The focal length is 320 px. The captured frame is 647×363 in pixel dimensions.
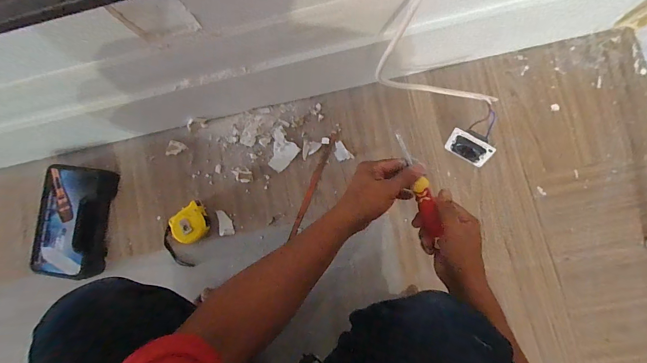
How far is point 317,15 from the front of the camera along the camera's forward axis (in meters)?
0.459

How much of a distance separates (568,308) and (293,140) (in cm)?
64.9

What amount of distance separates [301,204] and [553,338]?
0.562 meters

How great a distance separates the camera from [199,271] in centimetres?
71.2

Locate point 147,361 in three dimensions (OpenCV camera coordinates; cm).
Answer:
(-16.6, 16.9, 29.2)

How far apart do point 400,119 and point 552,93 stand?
12.26 inches

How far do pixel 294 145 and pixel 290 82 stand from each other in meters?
0.194

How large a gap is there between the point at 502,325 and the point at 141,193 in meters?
0.745

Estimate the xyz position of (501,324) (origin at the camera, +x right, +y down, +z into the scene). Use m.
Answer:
(0.215, 0.174, 0.398)

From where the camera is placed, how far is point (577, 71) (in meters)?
0.679

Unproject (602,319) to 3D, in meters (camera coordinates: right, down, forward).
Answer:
(0.539, 0.267, 0.644)

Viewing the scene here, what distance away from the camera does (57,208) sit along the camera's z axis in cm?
66.3

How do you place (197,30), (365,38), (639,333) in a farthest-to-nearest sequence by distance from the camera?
(639,333) > (365,38) > (197,30)

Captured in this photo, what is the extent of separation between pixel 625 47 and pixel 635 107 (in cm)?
12.9

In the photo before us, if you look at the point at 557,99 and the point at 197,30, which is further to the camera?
the point at 557,99

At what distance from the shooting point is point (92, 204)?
677 mm

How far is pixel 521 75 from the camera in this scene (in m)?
0.690

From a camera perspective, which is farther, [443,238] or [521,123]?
[521,123]

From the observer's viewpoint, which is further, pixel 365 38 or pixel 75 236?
pixel 75 236

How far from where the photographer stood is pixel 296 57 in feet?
1.770

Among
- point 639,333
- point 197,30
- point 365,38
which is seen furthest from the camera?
point 639,333

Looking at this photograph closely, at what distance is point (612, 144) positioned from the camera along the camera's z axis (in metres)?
0.661

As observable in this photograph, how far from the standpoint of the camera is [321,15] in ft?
1.516
